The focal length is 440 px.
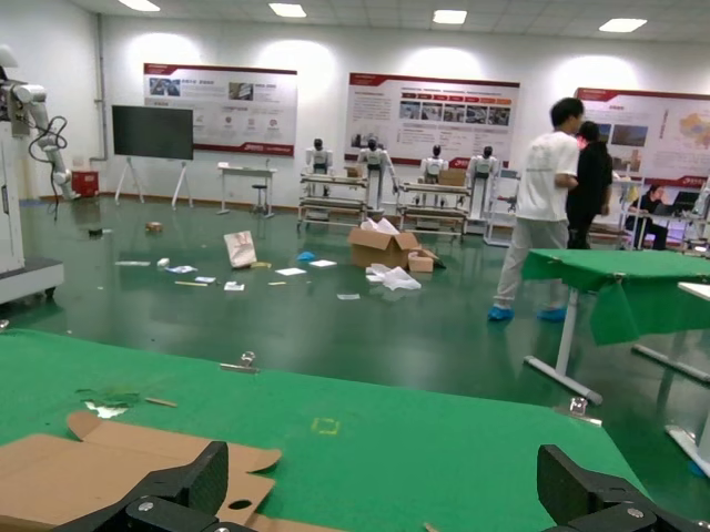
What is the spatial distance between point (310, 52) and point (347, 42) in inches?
21.79

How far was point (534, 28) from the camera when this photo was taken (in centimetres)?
550.5

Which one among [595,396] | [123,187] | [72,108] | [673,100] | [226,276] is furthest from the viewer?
[123,187]

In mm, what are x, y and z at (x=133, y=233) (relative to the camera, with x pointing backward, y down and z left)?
(-4944, -408, 2558)

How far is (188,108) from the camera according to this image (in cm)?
646.9

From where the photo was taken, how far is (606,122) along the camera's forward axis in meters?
5.650

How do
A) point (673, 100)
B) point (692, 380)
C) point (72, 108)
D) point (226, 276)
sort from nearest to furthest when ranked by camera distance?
point (692, 380) < point (226, 276) < point (673, 100) < point (72, 108)

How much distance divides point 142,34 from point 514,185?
5.706 meters

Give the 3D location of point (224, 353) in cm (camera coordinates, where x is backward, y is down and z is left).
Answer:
(-247.0, 47.9, 75.5)

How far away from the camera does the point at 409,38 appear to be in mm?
5906

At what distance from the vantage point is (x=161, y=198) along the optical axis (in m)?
6.816

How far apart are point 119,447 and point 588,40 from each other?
679.8 centimetres

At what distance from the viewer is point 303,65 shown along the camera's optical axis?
243.90 inches

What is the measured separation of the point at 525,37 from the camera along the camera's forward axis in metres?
5.681

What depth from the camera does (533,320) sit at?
327.2cm

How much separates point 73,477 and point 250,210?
6.574 meters

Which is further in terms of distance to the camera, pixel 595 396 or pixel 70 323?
pixel 70 323

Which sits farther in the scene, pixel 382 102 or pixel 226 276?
pixel 382 102

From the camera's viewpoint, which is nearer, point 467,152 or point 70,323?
point 70,323

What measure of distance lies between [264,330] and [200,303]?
654 millimetres

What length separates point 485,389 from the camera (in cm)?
231.5

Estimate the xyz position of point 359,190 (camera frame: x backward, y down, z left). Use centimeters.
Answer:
(-630.7, -114.3, -3.8)

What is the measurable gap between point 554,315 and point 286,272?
228.5 cm
